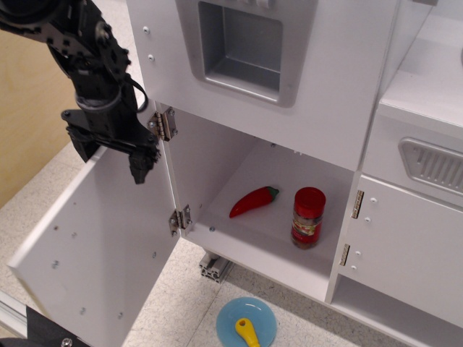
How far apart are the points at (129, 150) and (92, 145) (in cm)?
5.3
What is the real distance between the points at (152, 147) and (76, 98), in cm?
8.1
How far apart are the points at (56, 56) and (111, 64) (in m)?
0.042
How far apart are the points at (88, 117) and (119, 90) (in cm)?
4.1
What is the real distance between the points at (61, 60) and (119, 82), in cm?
4.8
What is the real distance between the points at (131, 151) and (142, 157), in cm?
1.9
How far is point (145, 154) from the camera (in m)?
0.425
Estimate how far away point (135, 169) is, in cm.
43.8
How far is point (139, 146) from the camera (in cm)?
42.5
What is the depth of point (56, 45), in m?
0.343
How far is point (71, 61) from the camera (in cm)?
37.0
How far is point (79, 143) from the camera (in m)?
0.441
